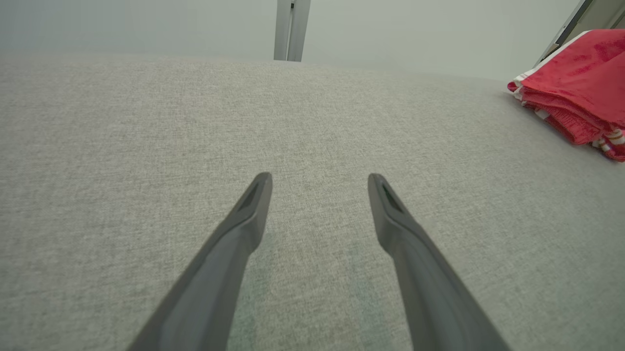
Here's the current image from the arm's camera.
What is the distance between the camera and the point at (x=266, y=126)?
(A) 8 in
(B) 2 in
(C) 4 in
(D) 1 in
(A)
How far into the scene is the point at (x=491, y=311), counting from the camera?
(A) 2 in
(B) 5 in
(B)
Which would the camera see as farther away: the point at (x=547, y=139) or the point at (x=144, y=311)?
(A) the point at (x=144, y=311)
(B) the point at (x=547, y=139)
(B)
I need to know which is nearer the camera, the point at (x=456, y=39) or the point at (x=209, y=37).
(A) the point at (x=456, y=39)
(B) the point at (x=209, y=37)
(B)
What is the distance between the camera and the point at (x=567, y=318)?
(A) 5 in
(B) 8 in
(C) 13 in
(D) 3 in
(A)
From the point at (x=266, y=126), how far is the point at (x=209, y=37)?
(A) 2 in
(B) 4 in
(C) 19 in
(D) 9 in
(C)
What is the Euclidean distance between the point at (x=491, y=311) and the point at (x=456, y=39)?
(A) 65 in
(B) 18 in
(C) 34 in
(C)
